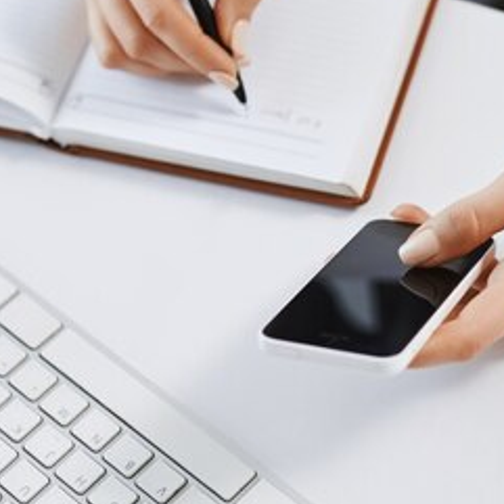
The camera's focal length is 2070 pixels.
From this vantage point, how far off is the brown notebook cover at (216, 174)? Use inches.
36.5 inches.
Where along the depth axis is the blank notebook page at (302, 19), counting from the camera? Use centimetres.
95.5 centimetres.
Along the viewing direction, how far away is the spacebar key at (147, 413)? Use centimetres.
85.4 centimetres.
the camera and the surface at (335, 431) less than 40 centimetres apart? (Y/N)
N.
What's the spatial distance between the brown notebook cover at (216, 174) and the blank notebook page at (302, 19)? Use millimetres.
87 millimetres.
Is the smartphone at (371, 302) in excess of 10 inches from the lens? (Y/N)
Y.
